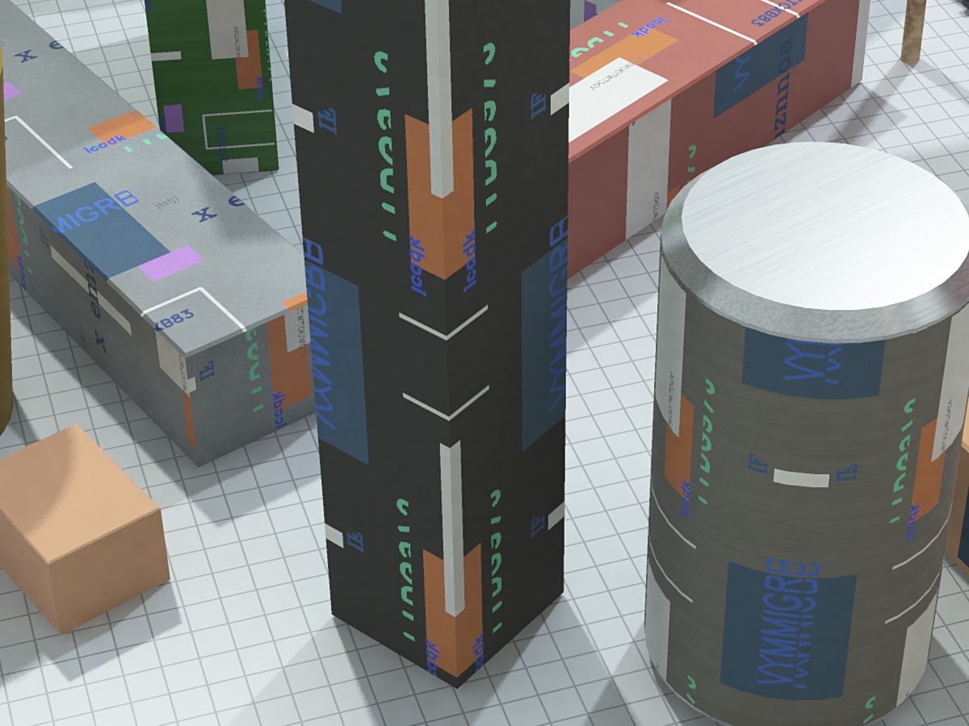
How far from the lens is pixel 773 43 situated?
0.69 m

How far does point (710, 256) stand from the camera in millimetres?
463

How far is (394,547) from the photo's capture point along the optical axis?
525 mm

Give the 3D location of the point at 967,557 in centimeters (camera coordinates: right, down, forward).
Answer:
(11.6, 4.7, 56.2)

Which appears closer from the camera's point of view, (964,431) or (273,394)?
(964,431)

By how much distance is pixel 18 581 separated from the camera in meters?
0.56

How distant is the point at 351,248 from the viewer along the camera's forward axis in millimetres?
478

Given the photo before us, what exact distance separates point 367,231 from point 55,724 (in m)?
0.14

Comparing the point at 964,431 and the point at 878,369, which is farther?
the point at 964,431

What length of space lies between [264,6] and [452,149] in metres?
0.23

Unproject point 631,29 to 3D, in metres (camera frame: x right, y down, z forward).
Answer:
(0.043, -0.098, 0.686)

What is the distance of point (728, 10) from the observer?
0.69 m

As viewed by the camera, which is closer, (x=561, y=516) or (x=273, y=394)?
(x=561, y=516)

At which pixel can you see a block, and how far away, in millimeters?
[77,530], 547 millimeters

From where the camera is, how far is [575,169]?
0.64 metres

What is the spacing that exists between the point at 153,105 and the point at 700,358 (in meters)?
0.31

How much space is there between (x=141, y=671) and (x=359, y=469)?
2.99 inches

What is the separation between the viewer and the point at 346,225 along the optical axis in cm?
47.5
